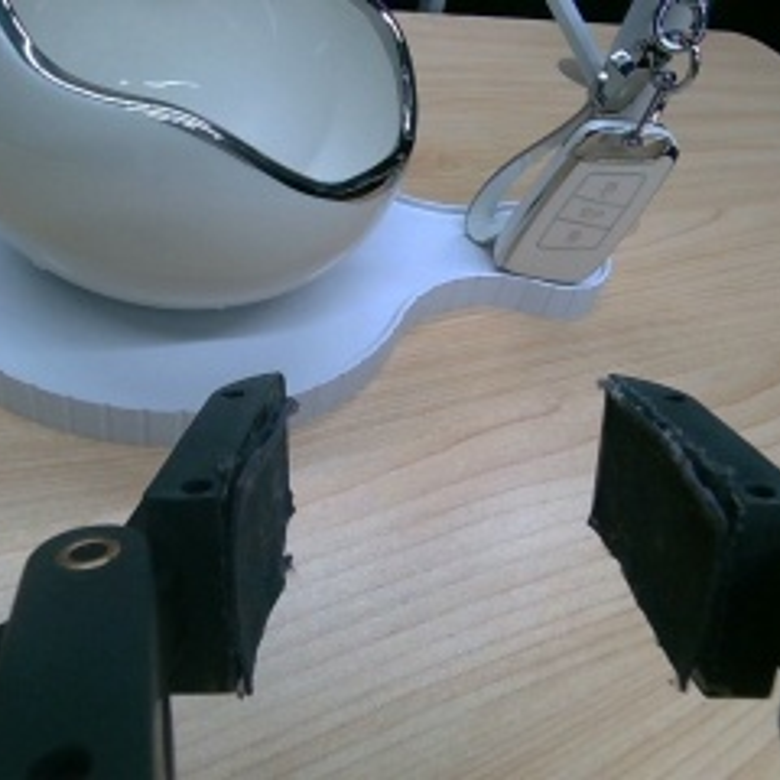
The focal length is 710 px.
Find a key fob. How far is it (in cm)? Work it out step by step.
Position in the image: (576, 219)
Edges: (533, 274), (641, 123)
Size in the image = sqrt((641 - 533)**2 + (274 - 123)**2) = 186 px
True size ~ 6.5 cm
Distance = focal length * true size / size in the image = 710 * 6.5 / 186 = 24.8 cm
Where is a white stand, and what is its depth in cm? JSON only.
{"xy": [102, 365], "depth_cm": 20.2}
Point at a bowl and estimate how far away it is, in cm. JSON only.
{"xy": [173, 138], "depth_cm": 15.2}
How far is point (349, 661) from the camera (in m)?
0.174
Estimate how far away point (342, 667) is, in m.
0.173
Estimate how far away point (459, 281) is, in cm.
26.6
